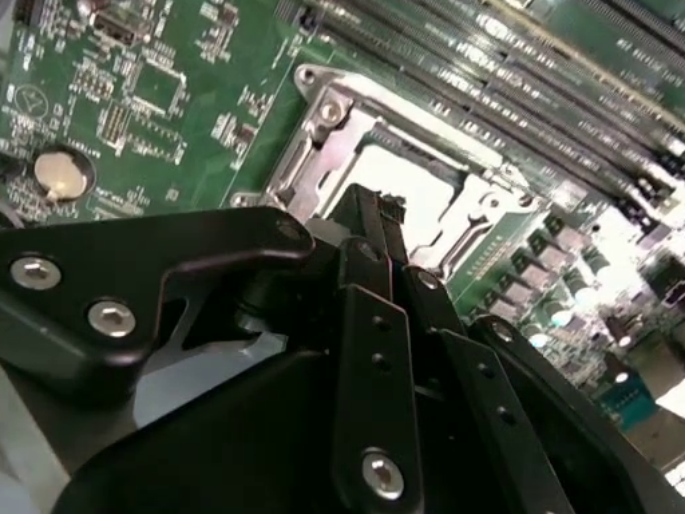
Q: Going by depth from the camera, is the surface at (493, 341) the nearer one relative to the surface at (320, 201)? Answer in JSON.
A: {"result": true}
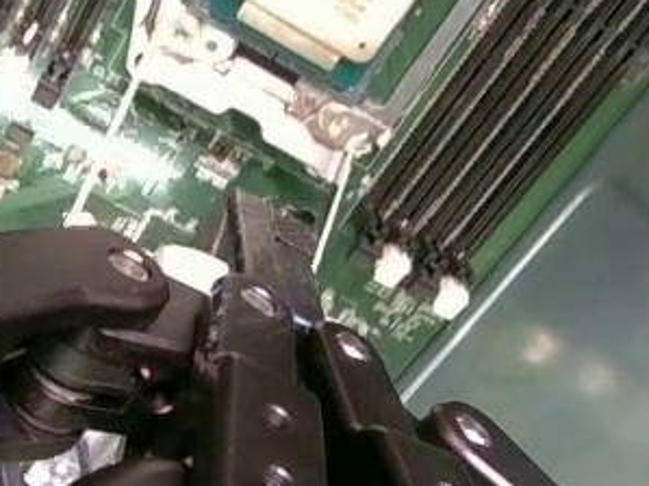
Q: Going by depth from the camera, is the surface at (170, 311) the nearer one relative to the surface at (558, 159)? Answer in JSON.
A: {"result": true}
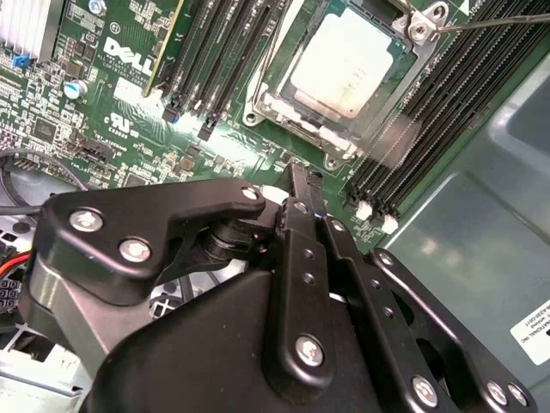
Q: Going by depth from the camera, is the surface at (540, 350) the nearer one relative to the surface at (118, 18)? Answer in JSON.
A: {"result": true}
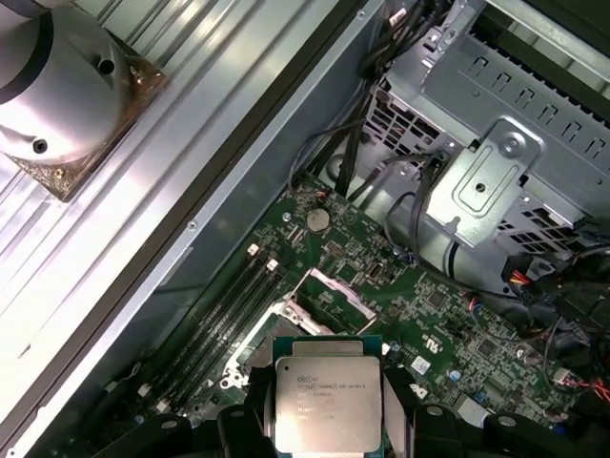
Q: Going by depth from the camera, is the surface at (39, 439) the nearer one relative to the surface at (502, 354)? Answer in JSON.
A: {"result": true}
